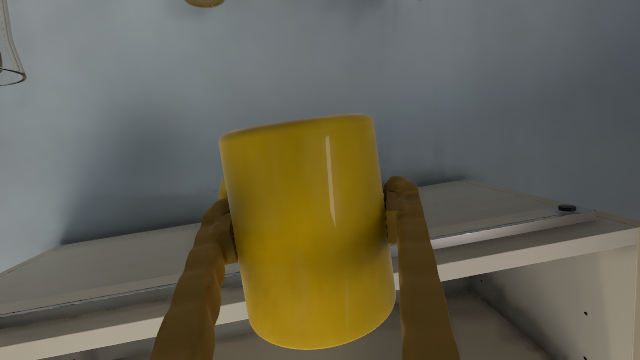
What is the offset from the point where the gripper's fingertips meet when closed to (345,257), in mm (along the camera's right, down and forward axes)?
(15, 16, -55)

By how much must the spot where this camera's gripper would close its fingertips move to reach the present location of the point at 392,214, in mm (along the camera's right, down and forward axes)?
(38, 0, -40)

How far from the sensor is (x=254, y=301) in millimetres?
130

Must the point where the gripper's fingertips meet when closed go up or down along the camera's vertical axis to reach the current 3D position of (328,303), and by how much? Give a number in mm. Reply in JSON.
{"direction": "down", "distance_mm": 34}

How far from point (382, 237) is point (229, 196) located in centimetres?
7.2

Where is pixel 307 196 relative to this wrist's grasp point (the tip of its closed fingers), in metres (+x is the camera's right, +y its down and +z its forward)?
(0.000, -0.010, -0.062)

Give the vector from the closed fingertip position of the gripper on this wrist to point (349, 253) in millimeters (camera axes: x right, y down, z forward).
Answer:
(17, 14, -55)

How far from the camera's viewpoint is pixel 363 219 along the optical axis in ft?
0.397

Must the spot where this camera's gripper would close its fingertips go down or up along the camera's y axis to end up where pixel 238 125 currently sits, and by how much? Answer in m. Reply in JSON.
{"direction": "up", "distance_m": 0.117}

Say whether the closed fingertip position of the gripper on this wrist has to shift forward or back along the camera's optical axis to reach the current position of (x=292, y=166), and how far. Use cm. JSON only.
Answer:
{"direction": "back", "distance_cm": 6.4}

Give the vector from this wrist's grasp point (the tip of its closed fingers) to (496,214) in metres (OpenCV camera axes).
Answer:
(0.236, 0.029, 0.203)

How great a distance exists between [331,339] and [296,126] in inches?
3.48

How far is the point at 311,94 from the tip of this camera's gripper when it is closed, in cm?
40.5

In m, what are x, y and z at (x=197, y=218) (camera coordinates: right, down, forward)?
(-0.234, 0.074, 0.550)

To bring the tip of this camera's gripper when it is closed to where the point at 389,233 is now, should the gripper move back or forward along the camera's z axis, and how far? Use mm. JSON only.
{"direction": "back", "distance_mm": 37}

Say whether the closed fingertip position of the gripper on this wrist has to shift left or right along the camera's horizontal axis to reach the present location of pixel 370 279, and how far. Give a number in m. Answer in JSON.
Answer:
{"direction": "right", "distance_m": 0.027}

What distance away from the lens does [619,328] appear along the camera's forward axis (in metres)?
0.322

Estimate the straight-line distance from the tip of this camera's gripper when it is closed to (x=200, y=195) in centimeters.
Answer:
43.2

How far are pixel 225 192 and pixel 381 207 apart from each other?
0.326 ft

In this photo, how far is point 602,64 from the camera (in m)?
0.591
